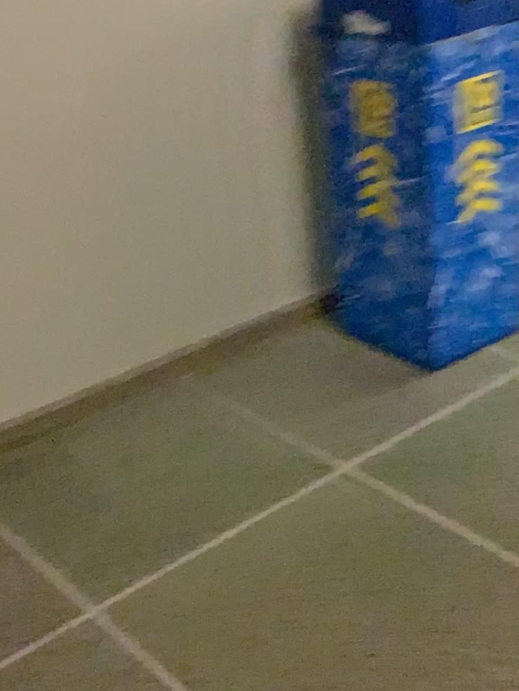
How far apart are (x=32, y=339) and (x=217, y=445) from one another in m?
0.53

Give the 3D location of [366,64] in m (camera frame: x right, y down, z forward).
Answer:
(0.26, -0.67, 2.67)

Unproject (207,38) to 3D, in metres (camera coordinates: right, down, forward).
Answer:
(-0.13, -0.77, 2.80)

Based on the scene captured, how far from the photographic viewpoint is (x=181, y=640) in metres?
2.10

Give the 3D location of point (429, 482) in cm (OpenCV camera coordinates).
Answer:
(37, 30, 247)

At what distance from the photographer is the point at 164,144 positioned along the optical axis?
2.84m

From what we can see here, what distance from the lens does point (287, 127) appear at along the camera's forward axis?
115 inches

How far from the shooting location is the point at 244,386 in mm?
2935

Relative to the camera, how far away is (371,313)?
298 cm

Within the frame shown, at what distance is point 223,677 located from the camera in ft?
6.54

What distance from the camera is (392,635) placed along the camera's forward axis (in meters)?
2.05

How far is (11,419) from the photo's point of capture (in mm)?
2783

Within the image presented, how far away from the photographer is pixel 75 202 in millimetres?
2699
